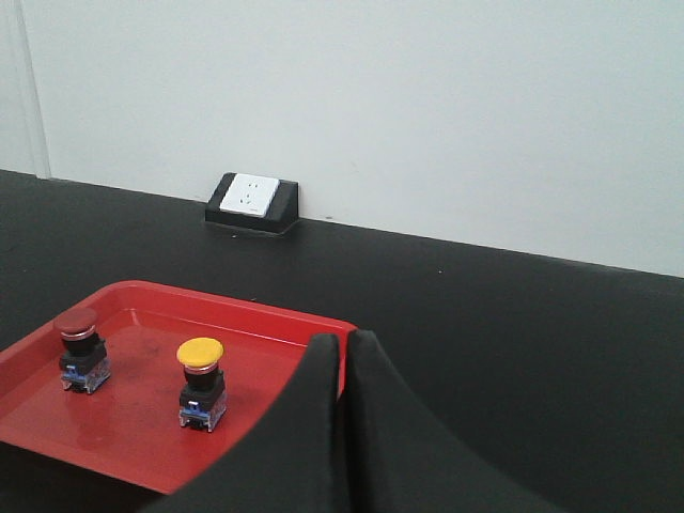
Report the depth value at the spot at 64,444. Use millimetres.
It's roughly 454 mm from the lens.

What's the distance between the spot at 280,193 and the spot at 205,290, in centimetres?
approx 27.5 cm

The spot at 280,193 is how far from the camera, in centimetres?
93.2 cm from the camera.

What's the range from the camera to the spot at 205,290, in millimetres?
714 mm or so.

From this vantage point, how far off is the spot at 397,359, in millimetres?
Approximately 589 mm.

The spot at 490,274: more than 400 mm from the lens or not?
yes

